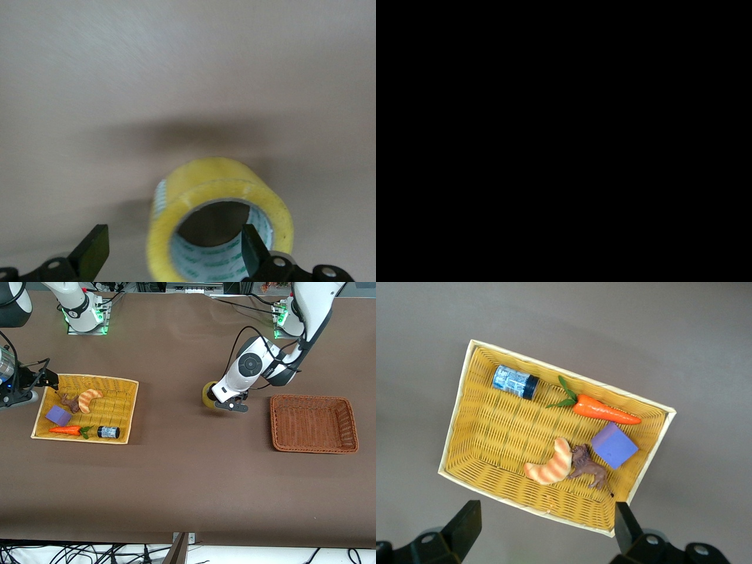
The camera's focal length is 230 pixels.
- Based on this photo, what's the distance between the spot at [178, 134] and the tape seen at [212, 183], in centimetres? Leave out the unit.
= 6
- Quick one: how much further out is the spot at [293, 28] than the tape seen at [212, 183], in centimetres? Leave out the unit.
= 3
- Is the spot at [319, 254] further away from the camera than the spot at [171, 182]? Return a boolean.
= true
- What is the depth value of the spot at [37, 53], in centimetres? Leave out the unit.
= 16
